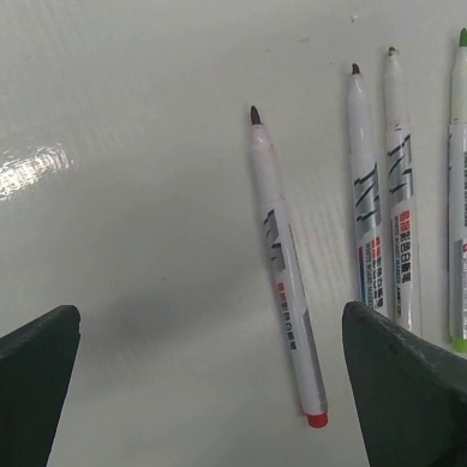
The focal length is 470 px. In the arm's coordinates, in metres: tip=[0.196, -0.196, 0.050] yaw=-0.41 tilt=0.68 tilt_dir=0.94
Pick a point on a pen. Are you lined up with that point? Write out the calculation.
Pen: pixel (279, 235)
Spot straight below the gripper: (197, 283)
Error right in the image ≈ 0.031 m
Error up in the image ≈ 0.019 m
Image right, in the arm's axes = (cos(yaw), sin(yaw)) = (cos(-0.41), sin(-0.41)) = (0.917, -0.399)
Image up, in the arm's axes = (-sin(yaw), cos(yaw)) = (0.399, 0.917)
Move = error right × image right + error up × image up = 0.031 × (0.917, -0.399) + 0.019 × (0.399, 0.917) = (0.036, 0.005) m
New position = tip + move = (0.196, -0.196) + (0.036, 0.005) = (0.232, -0.191) m
Distance to move = √(0.036² + 0.005²) = 0.036 m
Lined up (within 0.02 m)? 0.036 ≥ 0.02, so no
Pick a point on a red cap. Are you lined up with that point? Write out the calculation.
Red cap: pixel (318, 421)
Spot straight below the gripper: (197, 283)
Error right in the image ≈ 0.050 m
Error up in the image ≈ -0.063 m
Image right, in the arm's axes = (cos(yaw), sin(yaw)) = (cos(-0.41), sin(-0.41)) = (0.917, -0.399)
Image up, in the arm's axes = (-sin(yaw), cos(yaw)) = (0.399, 0.917)
Move = error right × image right + error up × image up = 0.050 × (0.917, -0.399) + (-0.063) × (0.399, 0.917) = (0.021, -0.078) m
New position = tip + move = (0.196, -0.196) + (0.021, -0.078) = (0.217, -0.274) m
Distance to move = √(0.021² + (-0.078)²) = 0.081 m
Lined up (within 0.02 m)? 0.081 ≥ 0.02, so no
